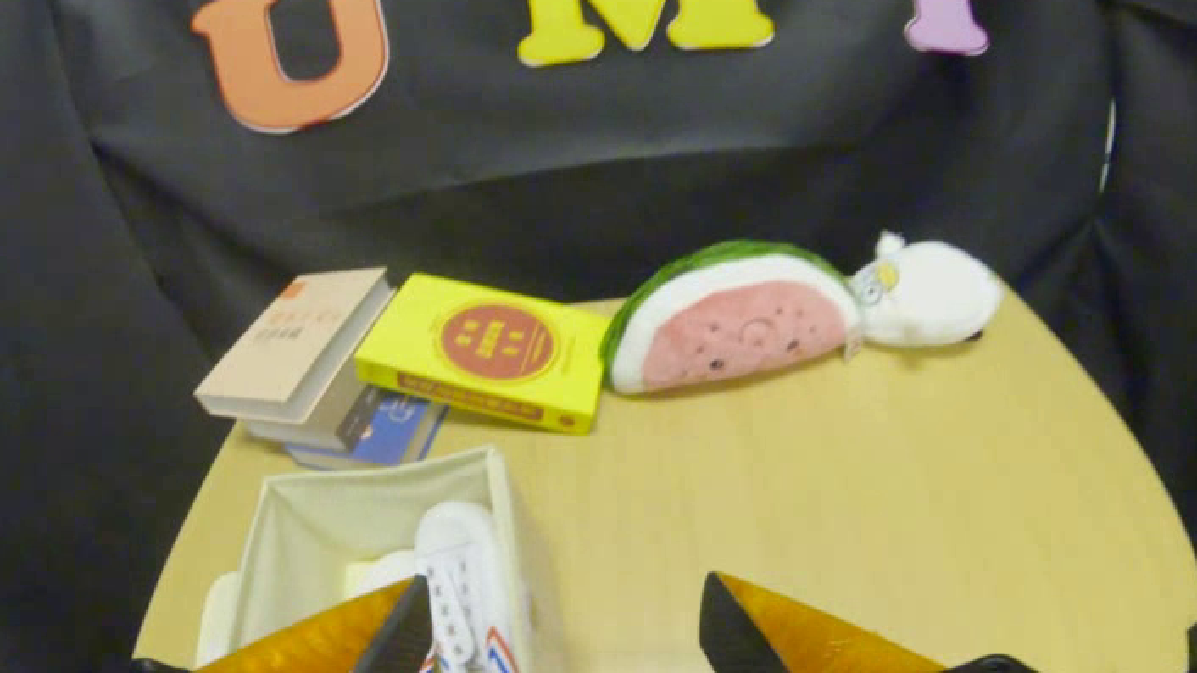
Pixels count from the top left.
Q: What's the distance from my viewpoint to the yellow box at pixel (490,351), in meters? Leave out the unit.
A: 0.584
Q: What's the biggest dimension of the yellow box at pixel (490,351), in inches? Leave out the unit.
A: 10.4
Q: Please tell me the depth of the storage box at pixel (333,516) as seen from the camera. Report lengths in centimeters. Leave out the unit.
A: 39.3
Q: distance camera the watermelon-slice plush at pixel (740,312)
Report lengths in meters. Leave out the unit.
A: 0.537
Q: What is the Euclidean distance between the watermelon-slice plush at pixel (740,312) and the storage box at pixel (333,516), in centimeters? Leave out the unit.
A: 43.7
